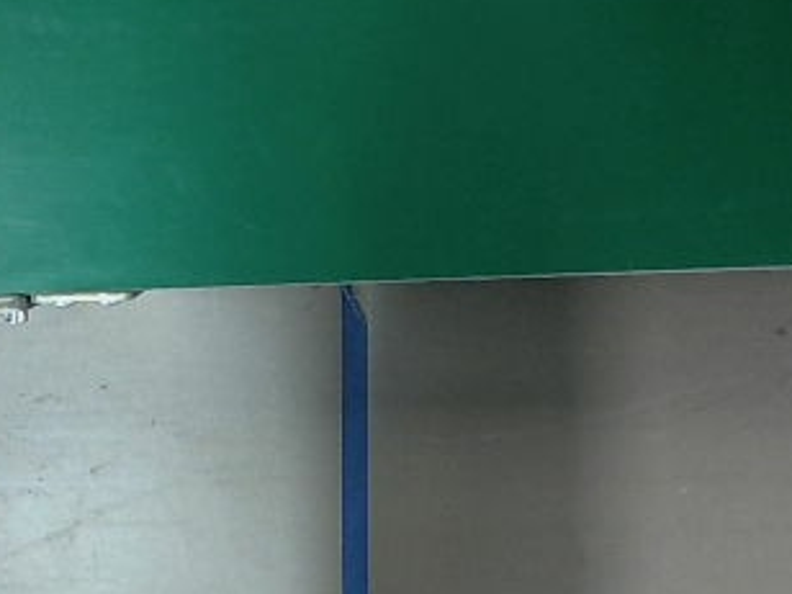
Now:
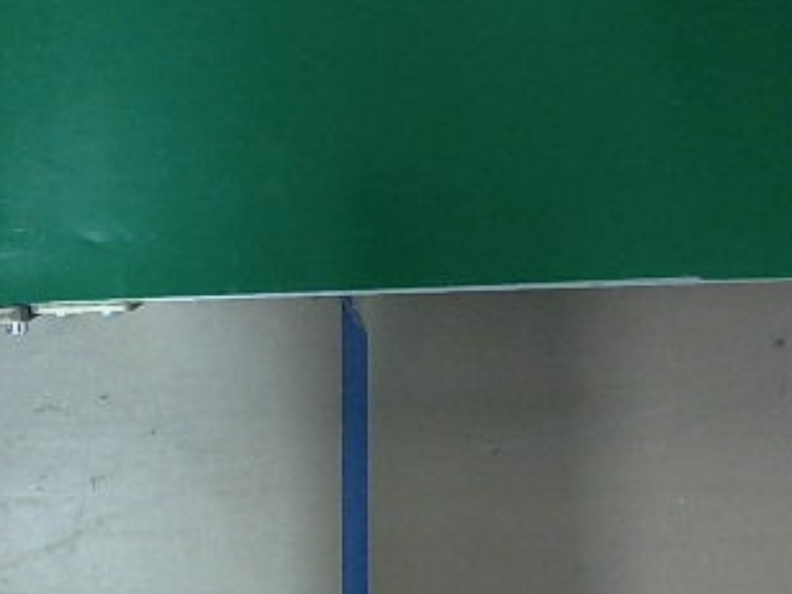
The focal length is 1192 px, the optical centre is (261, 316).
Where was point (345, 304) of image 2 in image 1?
[346, 294]
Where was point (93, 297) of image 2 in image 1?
[93, 286]
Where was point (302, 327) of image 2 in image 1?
[302, 317]
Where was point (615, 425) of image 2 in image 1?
[616, 414]
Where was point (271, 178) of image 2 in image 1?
[270, 166]
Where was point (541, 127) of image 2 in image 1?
[541, 114]
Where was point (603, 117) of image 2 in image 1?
[603, 104]
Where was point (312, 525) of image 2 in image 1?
[312, 515]
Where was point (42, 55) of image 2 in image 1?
[40, 42]
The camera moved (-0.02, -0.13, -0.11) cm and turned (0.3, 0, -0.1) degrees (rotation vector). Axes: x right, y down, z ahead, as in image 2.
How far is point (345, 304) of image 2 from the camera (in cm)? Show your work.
In image 1: (346, 294)
Lens distortion: small
Corrected for the turn = (346, 294) rotated by (-0.3, 0, 0.1) degrees = (346, 300)
Shift in y = 300 - 304 = -4 px, too small to triangulate
Depth by eye ≈ 45.0 cm
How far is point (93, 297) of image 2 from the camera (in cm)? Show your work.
In image 1: (93, 286)
Lens distortion: small
Corrected for the turn = (93, 286) rotated by (-0.3, 0, 0.1) degrees = (93, 292)
Shift in y = 292 - 297 = -5 px, too small to triangulate
Depth by eye ≈ 38.3 cm
